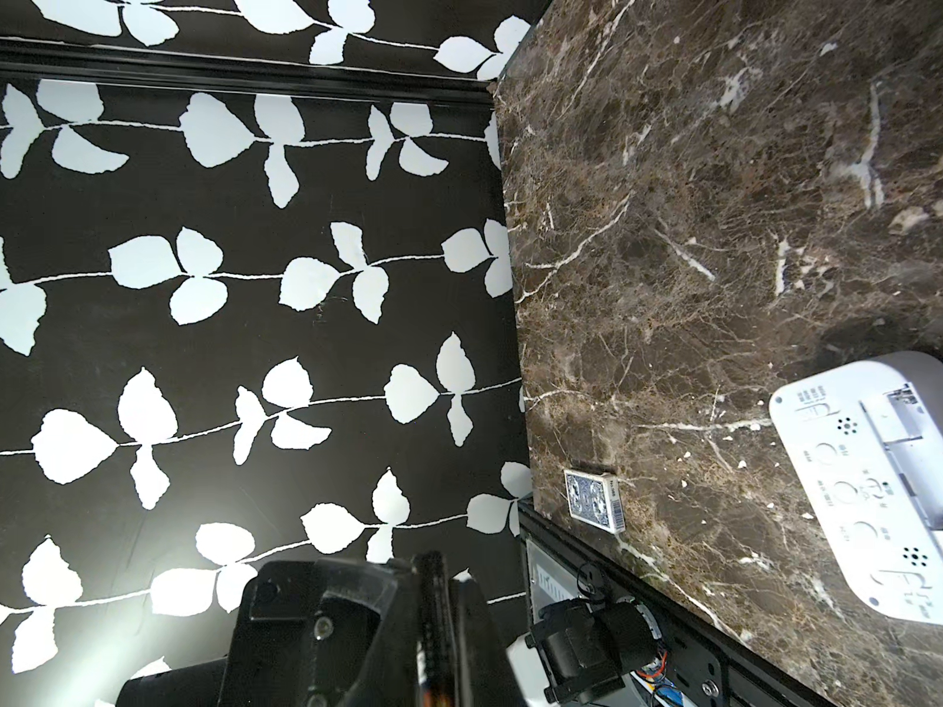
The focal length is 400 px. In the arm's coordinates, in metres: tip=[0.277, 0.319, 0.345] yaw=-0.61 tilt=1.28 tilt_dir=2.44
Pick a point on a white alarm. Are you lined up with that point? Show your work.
White alarm: at (898, 462)
Going straight down, the gripper lands: right of the picture
Error right in the picture ≈ -0.041 m
Error up in the picture ≈ -0.047 m
Picture right, in the arm's axes = (cos(yaw), sin(yaw)) = (cos(-0.61), sin(-0.61)) = (0.820, -0.573)
Picture up, in the arm's axes = (-sin(yaw), cos(yaw)) = (0.573, 0.820)
Move = error right × picture right + error up × picture up = -0.041 × (0.820, -0.573) + (-0.047) × (0.573, 0.820) = (-0.061, -0.015) m
New position = tip + move = (0.277, 0.319) + (-0.061, -0.015) = (0.216, 0.304) m
Distance to move = √((-0.061)² + (-0.015)²) = 0.063 m
Lined up (within 0.02 m)? 0.063 ≥ 0.02, so no
